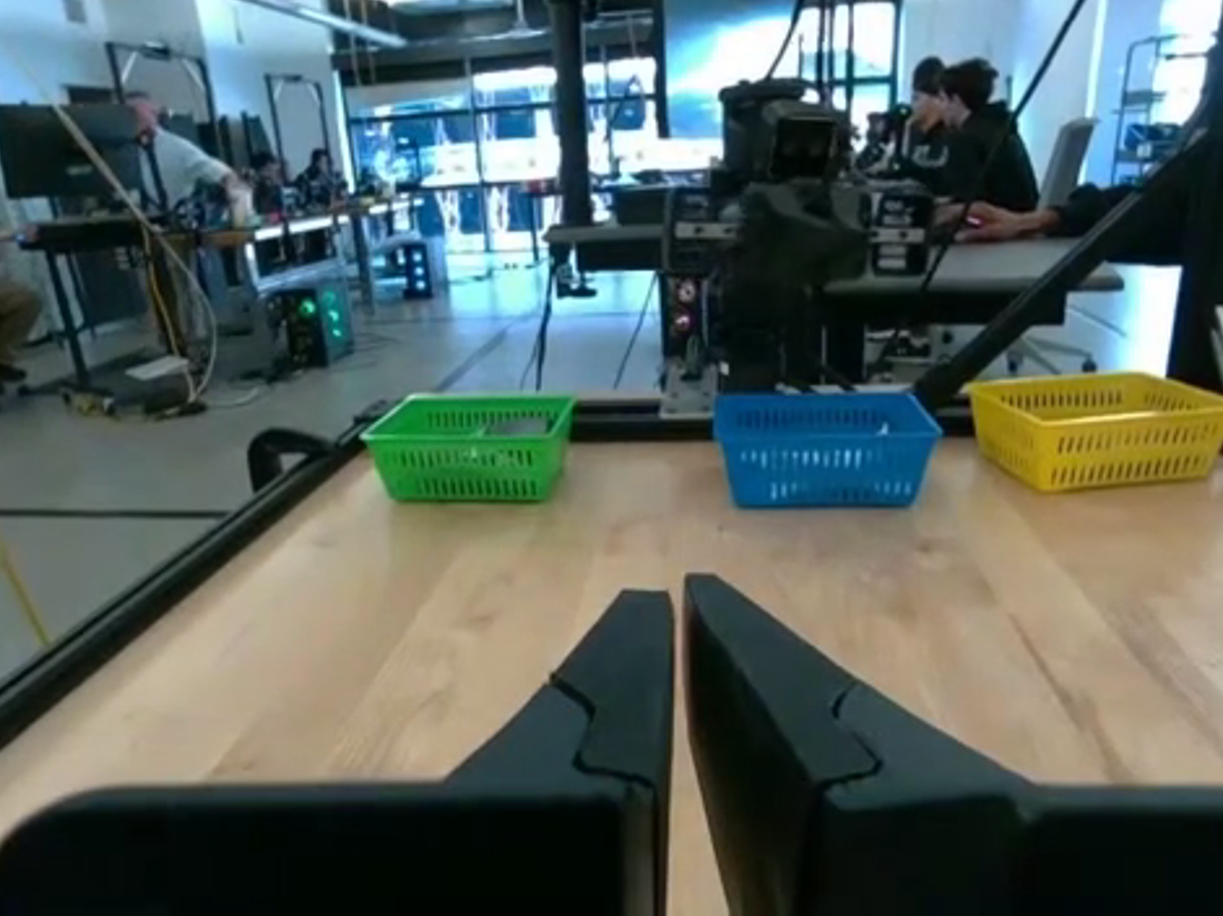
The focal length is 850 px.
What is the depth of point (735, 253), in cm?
56.3
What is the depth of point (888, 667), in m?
0.41
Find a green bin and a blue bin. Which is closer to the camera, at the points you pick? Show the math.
Green bin: pixel (474, 456), depth: about 64.1 cm
Blue bin: pixel (826, 456), depth: about 57.5 cm
Comparison: 57.5 < 64.1
Closer: blue bin
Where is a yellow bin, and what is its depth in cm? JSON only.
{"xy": [1104, 438], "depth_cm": 57.3}
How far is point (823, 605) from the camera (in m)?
0.47
